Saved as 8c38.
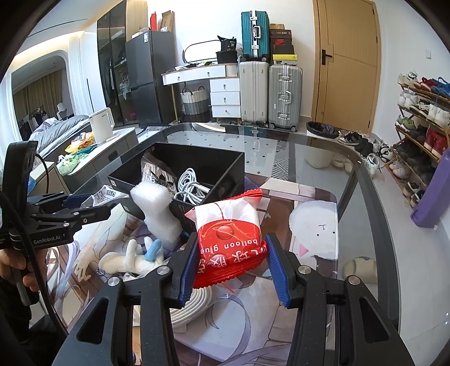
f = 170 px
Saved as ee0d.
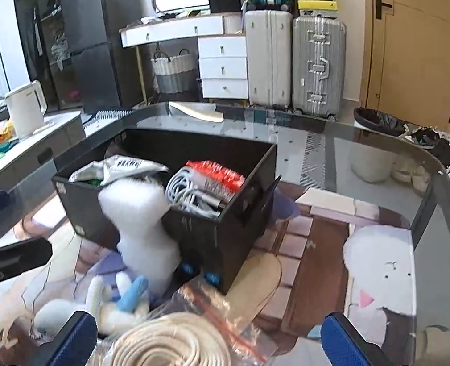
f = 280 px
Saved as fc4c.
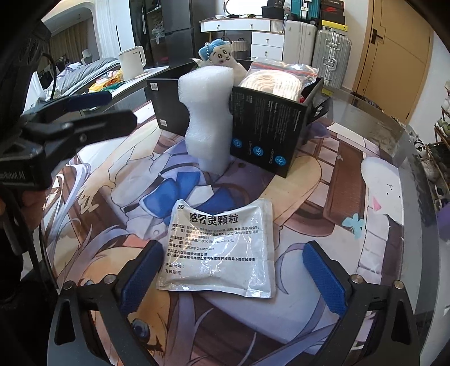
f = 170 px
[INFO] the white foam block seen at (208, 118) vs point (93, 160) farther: Point (93, 160).
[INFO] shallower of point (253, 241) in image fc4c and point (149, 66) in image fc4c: Point (253, 241) in image fc4c.
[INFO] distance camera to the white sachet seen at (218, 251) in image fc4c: 0.11 meters.
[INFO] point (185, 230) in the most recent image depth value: 0.12 meters.
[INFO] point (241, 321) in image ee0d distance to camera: 0.17 meters.
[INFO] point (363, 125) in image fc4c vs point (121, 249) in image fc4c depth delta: 0.13 meters.
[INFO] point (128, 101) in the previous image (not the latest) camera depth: 2.23 meters.
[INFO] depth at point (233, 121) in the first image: 1.87 meters.
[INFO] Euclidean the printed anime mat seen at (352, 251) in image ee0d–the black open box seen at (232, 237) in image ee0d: 0.13 meters.
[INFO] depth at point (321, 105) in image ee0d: 1.72 meters.
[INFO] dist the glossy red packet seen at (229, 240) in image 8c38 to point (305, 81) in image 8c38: 2.31 meters.
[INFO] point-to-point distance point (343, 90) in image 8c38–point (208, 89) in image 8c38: 1.76 meters.
